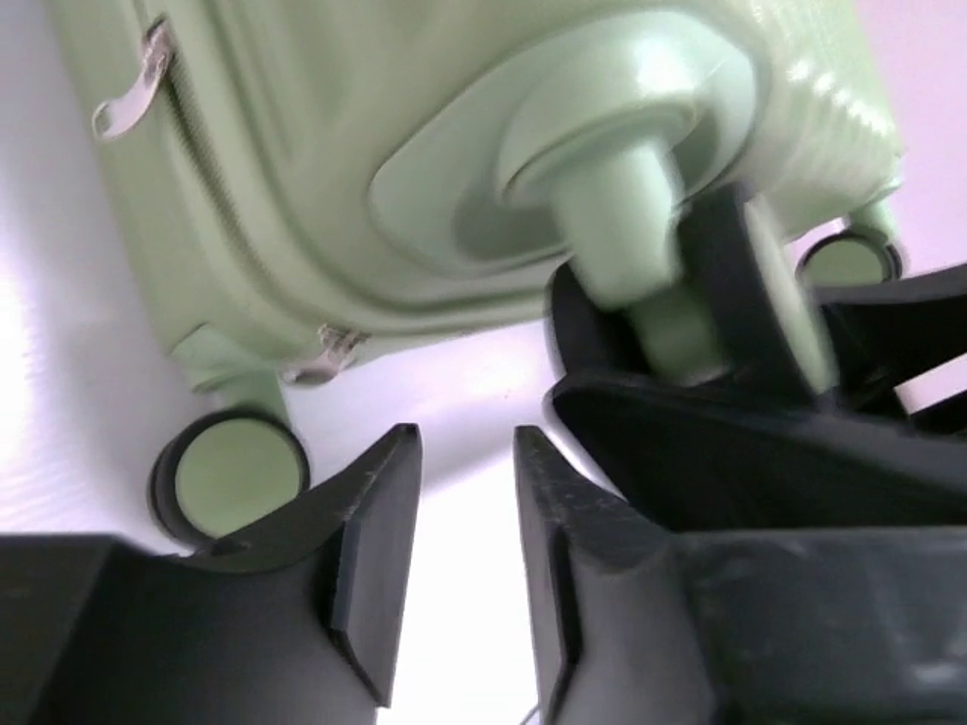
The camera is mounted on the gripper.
Find the luggage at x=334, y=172 in the camera frame (x right, y down, z forward) and report its coordinates in mm.
(-37, -48, 143)
From the gripper camera's point of view, where exactly is the small black wheel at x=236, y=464? Please answer with x, y, z in mm using the axes x right, y down, z forward.
(-105, 39, 247)
